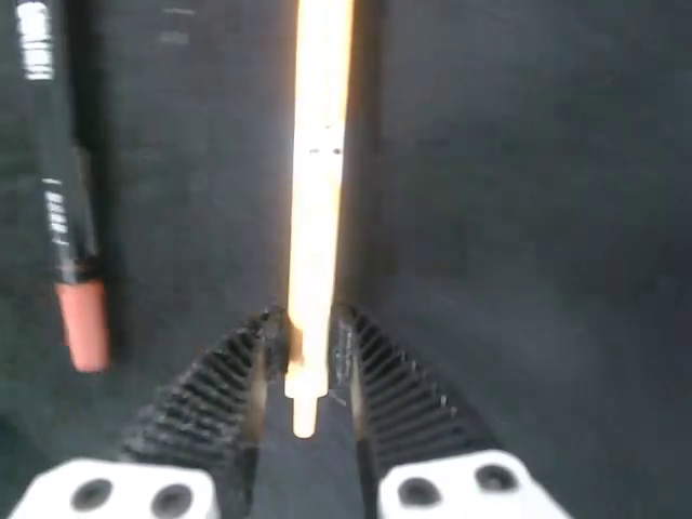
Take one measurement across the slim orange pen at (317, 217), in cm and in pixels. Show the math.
Physical span ≈ 1.1 cm
Opposite edges: (291, 216), (339, 219)
Span in the image = √((339 − 291)² + (219 − 216)²) = 48 px
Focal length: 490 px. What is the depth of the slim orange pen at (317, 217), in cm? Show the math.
Depth = focal length × physical span / span in the image = 490 × 1.1 / 48 = 11.2 cm
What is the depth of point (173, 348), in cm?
14.8
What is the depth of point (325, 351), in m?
0.13
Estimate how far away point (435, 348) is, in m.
0.14
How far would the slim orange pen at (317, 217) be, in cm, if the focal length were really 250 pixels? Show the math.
Depth = focal length × physical span / span in the image = 250 × 1.1 / 48 = 5.7 cm
